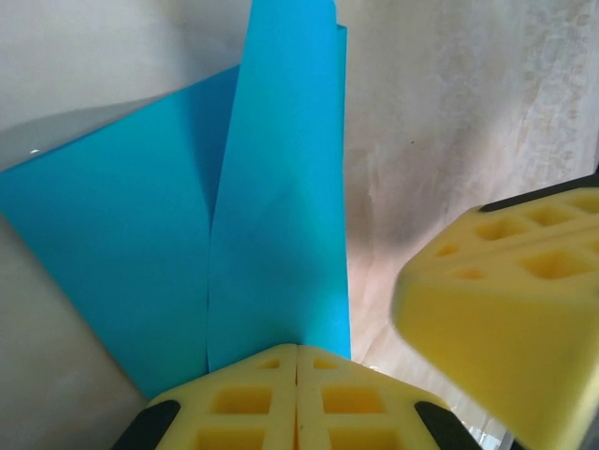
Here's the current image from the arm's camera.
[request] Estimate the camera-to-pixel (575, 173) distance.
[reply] 370 mm
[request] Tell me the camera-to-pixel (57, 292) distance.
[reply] 55 mm
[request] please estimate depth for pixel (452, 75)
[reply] 137 mm
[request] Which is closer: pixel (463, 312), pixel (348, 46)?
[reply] pixel (463, 312)
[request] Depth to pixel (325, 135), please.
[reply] 78 mm
